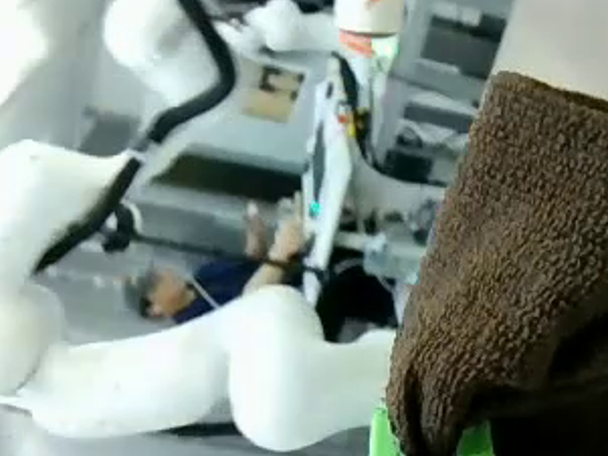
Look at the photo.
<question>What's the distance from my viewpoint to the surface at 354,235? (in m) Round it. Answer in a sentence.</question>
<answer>The estimated depth of the surface at 354,235 from the camera is 2.4 m.</answer>
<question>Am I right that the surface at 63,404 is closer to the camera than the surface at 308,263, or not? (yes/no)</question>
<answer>yes</answer>
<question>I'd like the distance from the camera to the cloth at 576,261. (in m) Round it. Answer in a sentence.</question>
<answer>The distance from the camera to the cloth at 576,261 is 0.1 m.</answer>
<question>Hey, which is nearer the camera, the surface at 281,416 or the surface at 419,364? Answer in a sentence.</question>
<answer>Between the surface at 281,416 and the surface at 419,364, the one closer to the camera is the surface at 419,364.</answer>
